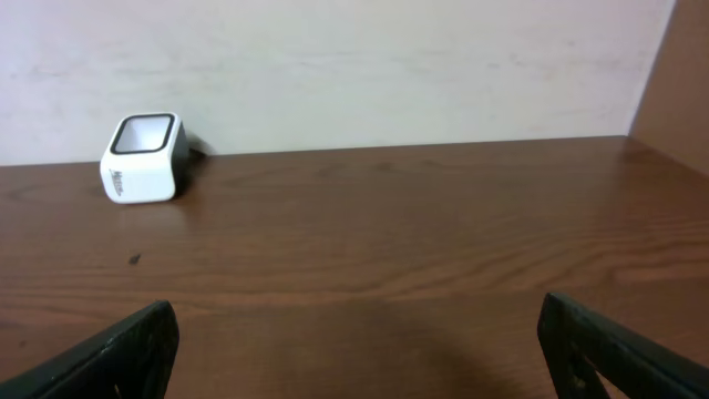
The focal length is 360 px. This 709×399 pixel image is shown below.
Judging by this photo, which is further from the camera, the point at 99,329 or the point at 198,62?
the point at 198,62

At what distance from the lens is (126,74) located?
0.539m

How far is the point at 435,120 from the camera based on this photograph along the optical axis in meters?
0.610

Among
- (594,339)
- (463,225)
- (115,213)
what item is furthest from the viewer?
(115,213)

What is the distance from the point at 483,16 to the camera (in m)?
0.533

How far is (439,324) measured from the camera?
296 mm

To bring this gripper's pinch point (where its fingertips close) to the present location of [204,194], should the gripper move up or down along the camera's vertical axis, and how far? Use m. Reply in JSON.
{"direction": "up", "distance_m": 0.040}

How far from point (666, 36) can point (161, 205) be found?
0.792 m

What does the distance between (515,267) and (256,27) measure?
46.7 centimetres

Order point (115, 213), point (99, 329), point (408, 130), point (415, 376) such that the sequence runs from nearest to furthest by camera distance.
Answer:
1. point (415, 376)
2. point (99, 329)
3. point (115, 213)
4. point (408, 130)

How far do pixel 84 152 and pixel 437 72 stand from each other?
59.6cm

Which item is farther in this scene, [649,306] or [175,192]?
[175,192]

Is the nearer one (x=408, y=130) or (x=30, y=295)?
(x=30, y=295)

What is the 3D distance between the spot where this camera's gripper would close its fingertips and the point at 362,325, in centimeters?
21.4

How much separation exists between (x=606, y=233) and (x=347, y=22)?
43.4 cm

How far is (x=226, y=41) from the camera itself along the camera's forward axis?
0.526m

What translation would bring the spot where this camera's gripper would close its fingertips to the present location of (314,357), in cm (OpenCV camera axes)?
(-2.8, 8.6, 17.7)

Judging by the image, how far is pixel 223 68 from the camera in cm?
54.4

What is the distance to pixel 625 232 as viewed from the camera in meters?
0.398

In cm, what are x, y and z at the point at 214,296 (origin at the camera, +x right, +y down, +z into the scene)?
(-12.6, 9.1, 33.0)

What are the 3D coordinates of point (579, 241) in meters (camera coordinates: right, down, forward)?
(0.247, 0.047, 0.386)

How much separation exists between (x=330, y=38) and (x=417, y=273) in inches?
14.72

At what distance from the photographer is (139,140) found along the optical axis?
0.483m

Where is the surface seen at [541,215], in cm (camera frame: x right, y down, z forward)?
(22.9, 2.1, 43.0)

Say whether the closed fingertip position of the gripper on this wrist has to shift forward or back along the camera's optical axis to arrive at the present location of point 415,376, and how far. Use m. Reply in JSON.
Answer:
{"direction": "forward", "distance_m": 0.162}

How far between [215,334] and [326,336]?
0.091m

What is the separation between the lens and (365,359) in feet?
0.883
